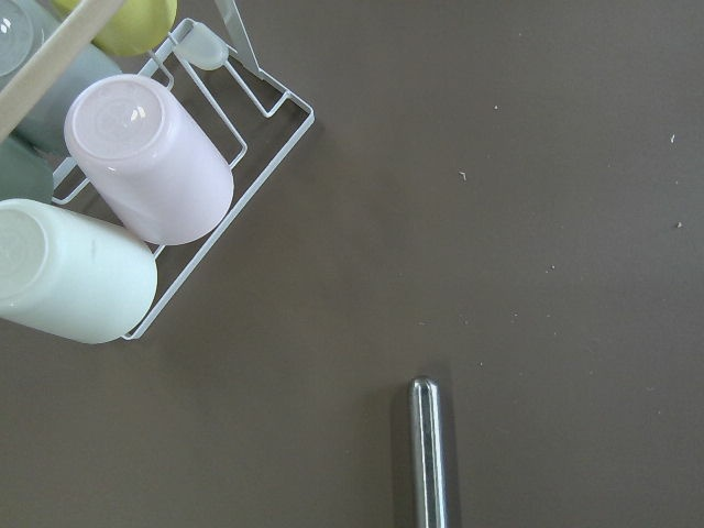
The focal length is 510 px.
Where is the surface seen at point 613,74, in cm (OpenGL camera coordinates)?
(21.7, 16.0, -42.4)

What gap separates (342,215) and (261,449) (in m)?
0.192

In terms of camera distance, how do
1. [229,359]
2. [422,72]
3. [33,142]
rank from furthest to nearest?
[422,72], [229,359], [33,142]

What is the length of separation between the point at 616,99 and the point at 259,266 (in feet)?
1.061

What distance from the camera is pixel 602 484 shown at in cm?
39.0

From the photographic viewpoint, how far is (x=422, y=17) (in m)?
0.428

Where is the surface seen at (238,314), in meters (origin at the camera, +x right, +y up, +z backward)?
(-0.089, -0.037, -0.400)

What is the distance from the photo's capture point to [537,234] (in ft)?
1.343

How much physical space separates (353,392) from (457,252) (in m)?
0.136

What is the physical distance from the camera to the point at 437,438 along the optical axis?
378 millimetres

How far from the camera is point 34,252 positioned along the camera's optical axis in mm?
238

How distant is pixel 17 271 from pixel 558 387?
36.5 centimetres

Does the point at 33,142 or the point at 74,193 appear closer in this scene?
the point at 33,142

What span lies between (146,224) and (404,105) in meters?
0.231

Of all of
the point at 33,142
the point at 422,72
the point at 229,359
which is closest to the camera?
the point at 33,142

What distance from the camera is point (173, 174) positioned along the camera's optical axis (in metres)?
0.264

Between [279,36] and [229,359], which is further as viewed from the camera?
[279,36]

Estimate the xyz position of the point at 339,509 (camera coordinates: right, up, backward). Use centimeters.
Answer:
(-1.0, -18.3, -38.6)

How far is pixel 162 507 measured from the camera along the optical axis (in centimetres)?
38.4

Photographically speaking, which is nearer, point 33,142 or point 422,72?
point 33,142

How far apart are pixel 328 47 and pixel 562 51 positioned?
0.195 metres

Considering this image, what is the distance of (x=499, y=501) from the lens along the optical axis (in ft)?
1.272

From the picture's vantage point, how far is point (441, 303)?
403mm
